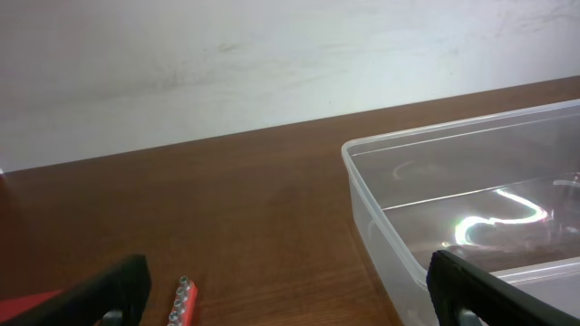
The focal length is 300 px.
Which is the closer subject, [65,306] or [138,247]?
[65,306]

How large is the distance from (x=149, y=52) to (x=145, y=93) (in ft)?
0.261

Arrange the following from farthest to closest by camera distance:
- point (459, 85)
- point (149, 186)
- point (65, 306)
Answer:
1. point (459, 85)
2. point (149, 186)
3. point (65, 306)

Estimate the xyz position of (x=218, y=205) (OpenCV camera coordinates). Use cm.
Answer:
(-10.3, 5.9, 41.6)

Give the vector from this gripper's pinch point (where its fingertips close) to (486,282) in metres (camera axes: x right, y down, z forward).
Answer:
(0.048, -0.005, -0.025)

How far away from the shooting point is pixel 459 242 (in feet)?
1.001

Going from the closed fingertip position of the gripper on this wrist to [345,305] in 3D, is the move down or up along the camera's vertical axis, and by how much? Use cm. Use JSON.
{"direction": "down", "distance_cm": 9.3}

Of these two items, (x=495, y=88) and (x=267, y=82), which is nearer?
(x=267, y=82)

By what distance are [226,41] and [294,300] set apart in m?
0.465

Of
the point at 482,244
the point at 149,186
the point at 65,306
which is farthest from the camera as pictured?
the point at 149,186

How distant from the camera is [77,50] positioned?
1.723 feet

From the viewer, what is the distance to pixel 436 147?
32.3 centimetres

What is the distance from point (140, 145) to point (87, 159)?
11.5cm

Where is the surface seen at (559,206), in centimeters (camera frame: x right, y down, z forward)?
(30.1, 4.8, 32.6)

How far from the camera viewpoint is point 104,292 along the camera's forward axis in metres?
0.073

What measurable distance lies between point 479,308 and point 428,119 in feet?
1.807

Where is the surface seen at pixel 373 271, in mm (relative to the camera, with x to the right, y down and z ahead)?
(81, 106, 288)

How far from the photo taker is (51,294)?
31.3cm

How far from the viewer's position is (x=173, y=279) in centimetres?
31.3

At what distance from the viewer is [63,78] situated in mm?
543

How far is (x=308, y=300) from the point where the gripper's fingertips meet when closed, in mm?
199

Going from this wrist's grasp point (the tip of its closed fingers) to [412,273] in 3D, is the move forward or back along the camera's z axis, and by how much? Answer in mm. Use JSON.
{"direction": "forward", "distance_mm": 75}

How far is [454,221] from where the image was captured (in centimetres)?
33.0

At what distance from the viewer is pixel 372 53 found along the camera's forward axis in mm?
585

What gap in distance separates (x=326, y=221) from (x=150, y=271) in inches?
8.21

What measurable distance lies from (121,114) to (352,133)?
0.457 meters

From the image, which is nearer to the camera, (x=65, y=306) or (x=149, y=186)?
(x=65, y=306)
